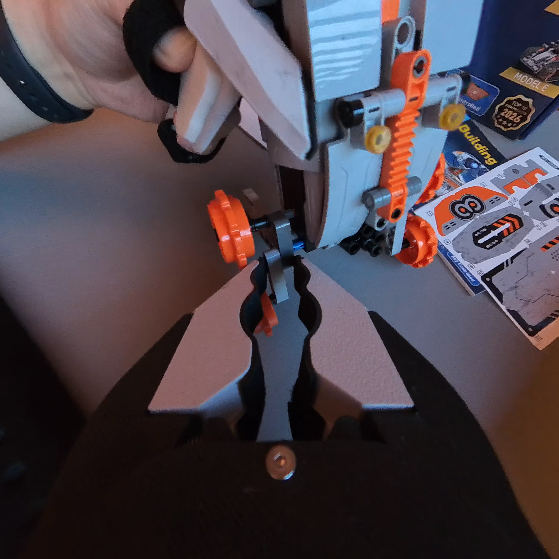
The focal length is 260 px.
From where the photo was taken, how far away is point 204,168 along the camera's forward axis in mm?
237

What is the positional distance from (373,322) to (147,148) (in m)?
0.262

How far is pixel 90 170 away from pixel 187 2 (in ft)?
0.670

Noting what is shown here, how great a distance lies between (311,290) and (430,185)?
0.106 metres

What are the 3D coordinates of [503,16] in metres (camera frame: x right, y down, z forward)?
(0.180, -0.211, 0.205)

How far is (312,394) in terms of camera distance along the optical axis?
0.072 meters

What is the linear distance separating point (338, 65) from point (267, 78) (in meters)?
0.021

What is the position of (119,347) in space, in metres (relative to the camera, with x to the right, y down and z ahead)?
(-0.106, 0.046, 0.172)

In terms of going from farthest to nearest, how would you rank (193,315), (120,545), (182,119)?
(182,119) → (193,315) → (120,545)

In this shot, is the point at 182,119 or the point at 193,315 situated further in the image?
the point at 182,119

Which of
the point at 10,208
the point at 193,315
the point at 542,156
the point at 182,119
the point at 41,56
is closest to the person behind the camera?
the point at 193,315

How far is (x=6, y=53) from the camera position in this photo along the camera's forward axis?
148 millimetres

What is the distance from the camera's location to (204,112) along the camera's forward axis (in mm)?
108

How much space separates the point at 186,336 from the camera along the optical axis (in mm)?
85

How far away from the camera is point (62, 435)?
5.48 inches

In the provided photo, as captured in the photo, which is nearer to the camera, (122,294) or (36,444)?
(36,444)

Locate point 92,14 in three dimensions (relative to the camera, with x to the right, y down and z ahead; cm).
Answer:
(-8.4, -11.9, 12.0)

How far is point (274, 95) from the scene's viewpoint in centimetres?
7.8

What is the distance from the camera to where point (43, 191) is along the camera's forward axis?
225mm

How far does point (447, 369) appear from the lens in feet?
0.541

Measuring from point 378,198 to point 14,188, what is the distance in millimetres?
295

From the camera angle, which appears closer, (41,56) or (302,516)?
(302,516)
